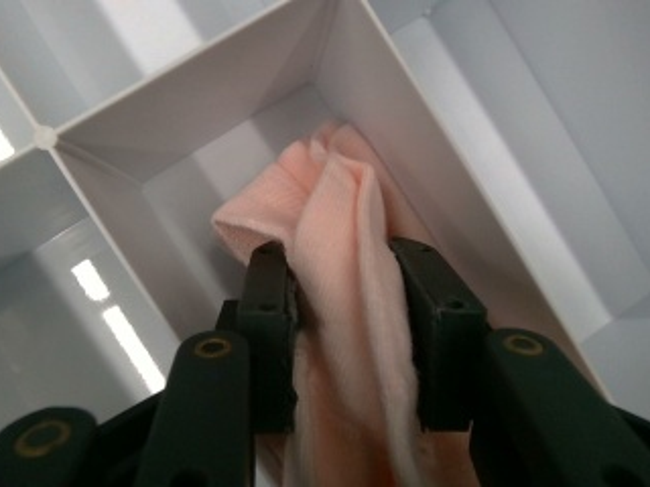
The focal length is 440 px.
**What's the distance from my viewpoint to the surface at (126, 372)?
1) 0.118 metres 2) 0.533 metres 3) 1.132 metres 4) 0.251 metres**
1)

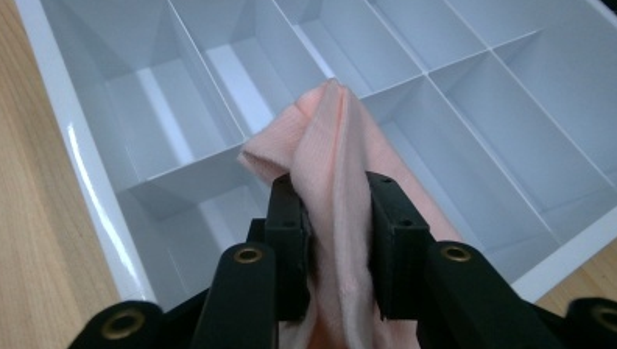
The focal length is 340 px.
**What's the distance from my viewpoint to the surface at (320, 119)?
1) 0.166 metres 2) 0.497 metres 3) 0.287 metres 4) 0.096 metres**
4)

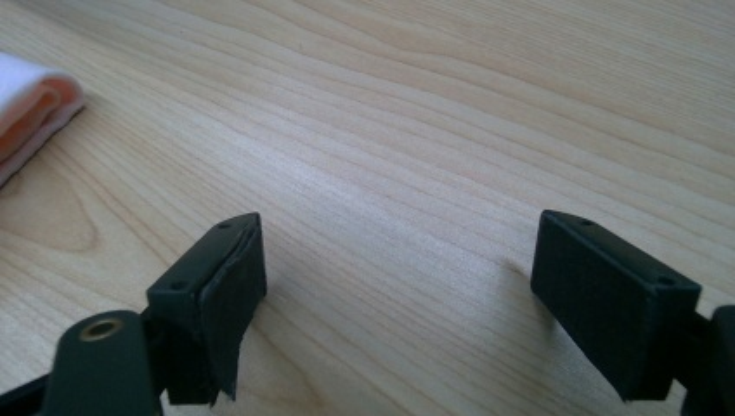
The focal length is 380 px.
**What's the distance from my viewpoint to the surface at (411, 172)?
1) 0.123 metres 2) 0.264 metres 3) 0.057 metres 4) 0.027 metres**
1)

